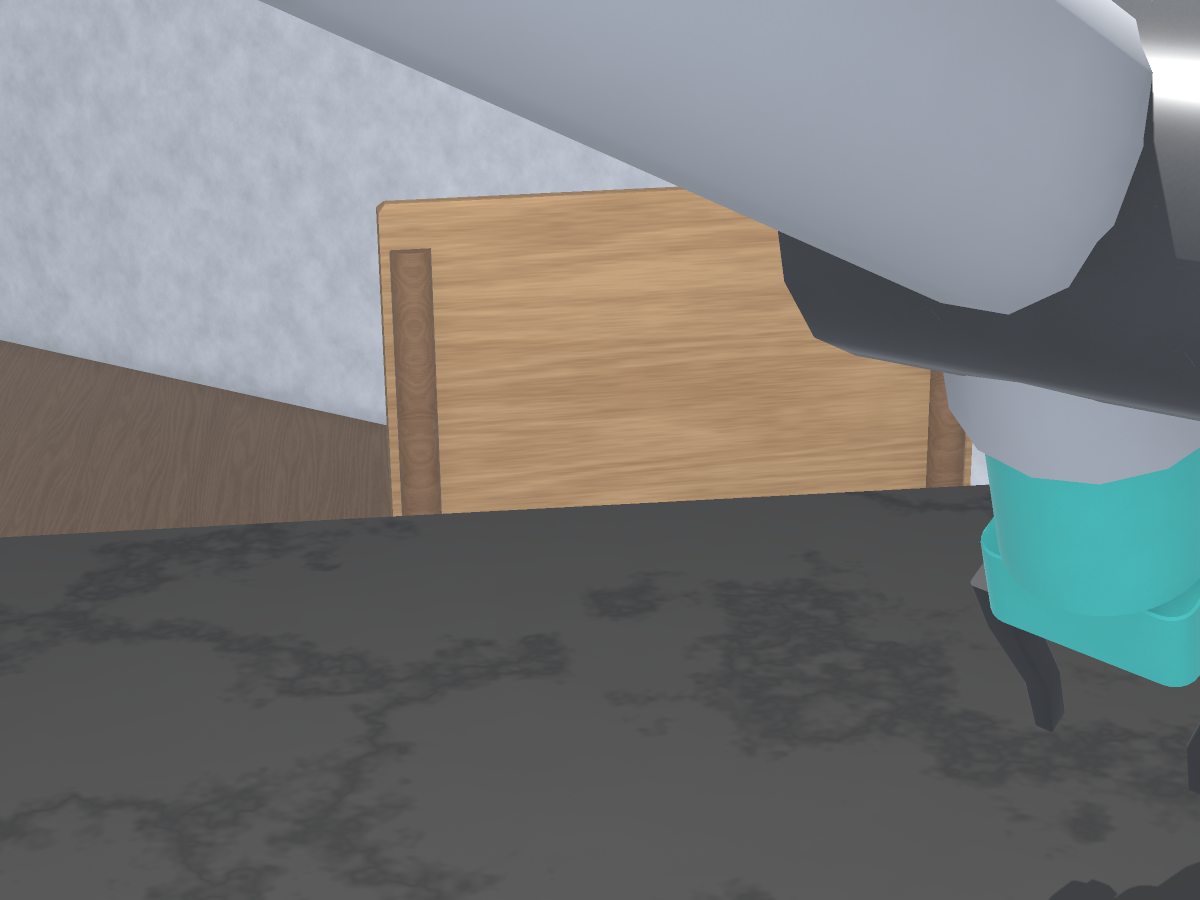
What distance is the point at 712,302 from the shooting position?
1.395 m

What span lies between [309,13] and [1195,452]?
32.5cm

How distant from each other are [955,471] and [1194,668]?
84.2 centimetres

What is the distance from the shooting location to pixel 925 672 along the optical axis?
957 mm

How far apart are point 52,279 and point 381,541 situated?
10.242 feet

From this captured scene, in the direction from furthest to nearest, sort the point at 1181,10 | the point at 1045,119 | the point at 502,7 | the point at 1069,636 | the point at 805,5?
the point at 1069,636 > the point at 1181,10 > the point at 1045,119 > the point at 805,5 > the point at 502,7

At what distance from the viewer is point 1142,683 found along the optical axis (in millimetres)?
942

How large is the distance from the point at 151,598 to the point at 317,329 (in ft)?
8.693

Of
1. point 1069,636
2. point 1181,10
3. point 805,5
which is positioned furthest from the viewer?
point 1069,636

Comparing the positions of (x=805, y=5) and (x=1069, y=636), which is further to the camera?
(x=1069, y=636)

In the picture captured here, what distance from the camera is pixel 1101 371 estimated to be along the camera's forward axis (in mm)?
491

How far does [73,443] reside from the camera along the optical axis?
356.3 cm

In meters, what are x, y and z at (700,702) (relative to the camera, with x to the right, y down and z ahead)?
(0.046, 0.116, 0.929)

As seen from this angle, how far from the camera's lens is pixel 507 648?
989 millimetres

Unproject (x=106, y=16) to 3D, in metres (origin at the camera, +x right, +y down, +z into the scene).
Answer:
(-0.920, -0.808, 3.767)

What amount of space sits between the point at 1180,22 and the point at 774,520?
2.281 ft

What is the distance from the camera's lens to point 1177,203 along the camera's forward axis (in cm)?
45.4

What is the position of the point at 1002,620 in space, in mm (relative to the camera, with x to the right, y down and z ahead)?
(130, 55, 653)

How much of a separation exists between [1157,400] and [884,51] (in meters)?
0.151

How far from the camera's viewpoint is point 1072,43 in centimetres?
43.0

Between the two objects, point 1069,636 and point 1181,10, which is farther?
point 1069,636

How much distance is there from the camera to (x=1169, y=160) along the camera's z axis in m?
0.454

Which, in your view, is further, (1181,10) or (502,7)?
(1181,10)
